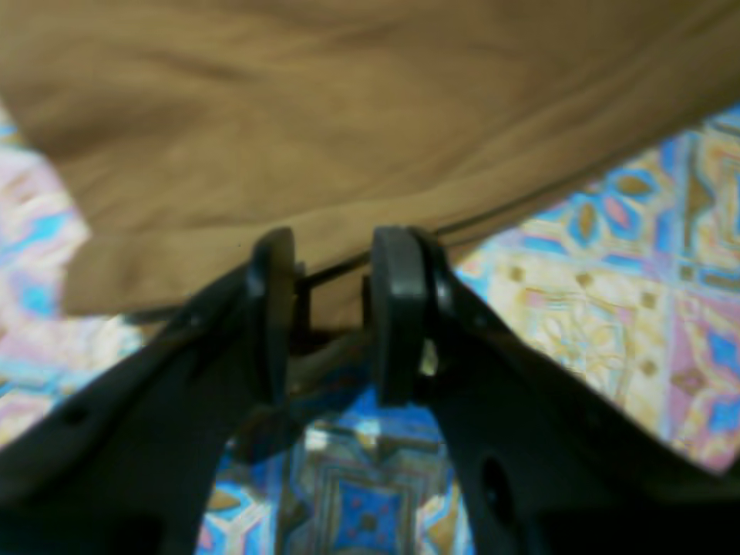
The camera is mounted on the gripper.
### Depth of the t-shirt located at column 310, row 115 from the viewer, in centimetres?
19.8 cm

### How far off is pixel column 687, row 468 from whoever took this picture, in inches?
2.1 in

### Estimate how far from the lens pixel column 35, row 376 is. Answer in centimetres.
18.0 cm

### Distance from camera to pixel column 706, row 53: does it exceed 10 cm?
Yep

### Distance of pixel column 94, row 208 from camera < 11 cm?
Nope

